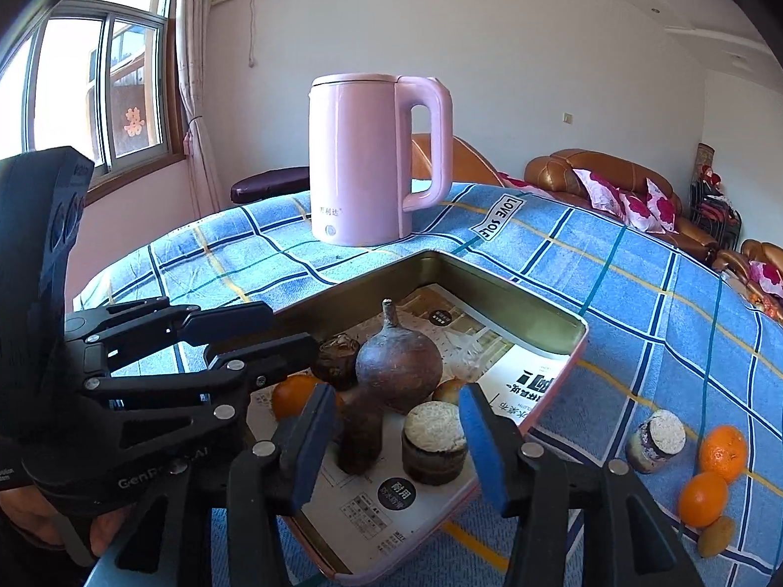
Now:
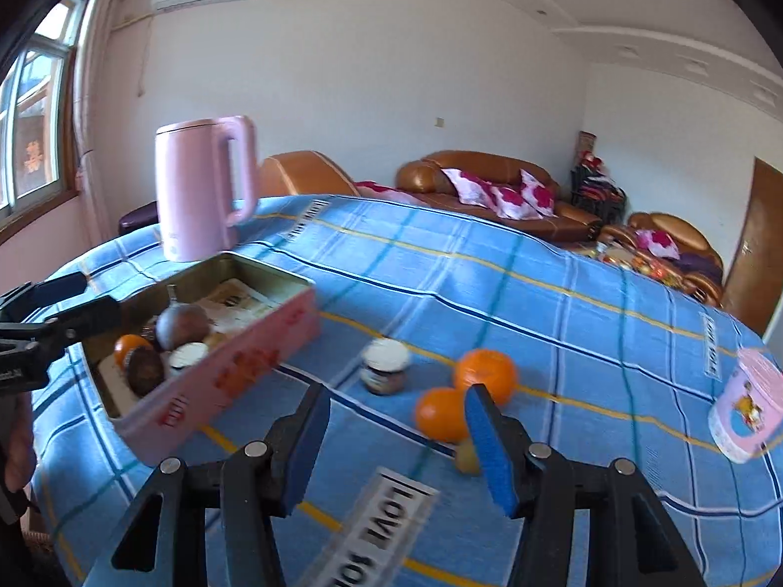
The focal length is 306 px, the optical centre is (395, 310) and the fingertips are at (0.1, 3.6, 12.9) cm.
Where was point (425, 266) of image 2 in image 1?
[646, 303]
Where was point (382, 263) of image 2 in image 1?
[602, 290]
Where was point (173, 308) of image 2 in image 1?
[390, 339]
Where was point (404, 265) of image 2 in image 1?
[625, 297]
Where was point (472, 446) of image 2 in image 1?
[717, 532]
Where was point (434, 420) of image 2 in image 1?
[700, 508]
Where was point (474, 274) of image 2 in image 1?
[689, 321]
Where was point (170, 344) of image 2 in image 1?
[386, 396]
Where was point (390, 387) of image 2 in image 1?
[659, 466]
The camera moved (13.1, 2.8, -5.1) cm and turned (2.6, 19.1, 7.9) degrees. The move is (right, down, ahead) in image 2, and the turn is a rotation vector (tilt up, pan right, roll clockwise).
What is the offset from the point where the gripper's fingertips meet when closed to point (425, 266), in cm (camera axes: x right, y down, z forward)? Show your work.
Match in image 1: (646, 303)
Lens distortion: too large to triangulate
Depth by eye ≈ 36.3 cm
Right of the camera = (x - centre x) × depth / focal length = (425 - 395) × 36.3 / 306 = 3.6 cm
Down from the camera = (y - centre y) × depth / focal length = (266 - 310) × 36.3 / 306 = -5.2 cm
From the fingertips = (right, down, depth) - fingertips = (3.6, -5.2, 36.3) - (0.1, 3.6, 12.9) = (3.5, -8.8, 23.4) cm
Would closing now pinch that exact spot? no
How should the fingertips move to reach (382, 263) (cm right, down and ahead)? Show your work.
Match in image 1: (602, 290)
Lens distortion: too large to triangulate
Depth by eye ≈ 37.4 cm
Right of the camera ≈ -1.6 cm
Down from the camera ≈ -5.9 cm
From the fingertips = (right, down, depth) - fingertips = (-1.6, -5.9, 37.4) - (0.1, 3.6, 12.9) = (-1.7, -9.5, 24.5) cm
Would closing now pinch that exact spot? no
